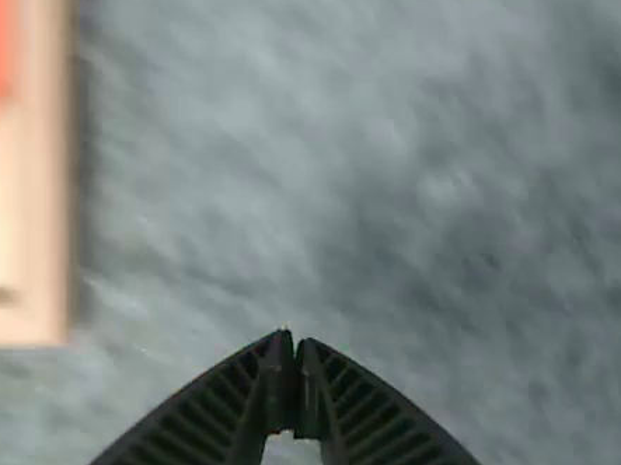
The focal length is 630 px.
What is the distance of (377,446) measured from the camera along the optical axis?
0.316ft

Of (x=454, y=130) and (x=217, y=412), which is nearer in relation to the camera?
(x=217, y=412)

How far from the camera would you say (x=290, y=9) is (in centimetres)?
14.9

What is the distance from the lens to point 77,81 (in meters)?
0.150

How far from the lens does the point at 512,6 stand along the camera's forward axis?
0.149 m

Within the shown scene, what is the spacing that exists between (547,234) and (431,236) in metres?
0.028

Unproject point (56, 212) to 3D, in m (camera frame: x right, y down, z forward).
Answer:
(-0.056, -0.004, 0.142)

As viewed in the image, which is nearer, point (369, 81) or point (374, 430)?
point (374, 430)

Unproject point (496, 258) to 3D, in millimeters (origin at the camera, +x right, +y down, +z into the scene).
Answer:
(45, 6, 155)

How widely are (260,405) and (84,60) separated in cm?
9.2

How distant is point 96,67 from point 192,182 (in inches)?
1.34

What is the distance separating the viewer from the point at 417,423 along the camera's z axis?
9.9 centimetres

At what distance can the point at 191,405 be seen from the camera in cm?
10.3

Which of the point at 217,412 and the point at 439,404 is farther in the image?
the point at 439,404

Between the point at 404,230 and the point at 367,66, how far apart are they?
0.131 feet

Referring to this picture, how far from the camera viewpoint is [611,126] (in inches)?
5.98

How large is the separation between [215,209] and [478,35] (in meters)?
0.074

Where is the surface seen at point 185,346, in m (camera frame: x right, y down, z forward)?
(-0.030, 0.028, 0.155)

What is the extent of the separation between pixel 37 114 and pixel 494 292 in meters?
0.113

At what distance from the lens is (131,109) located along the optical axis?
0.494 ft

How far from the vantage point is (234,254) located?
15.3cm
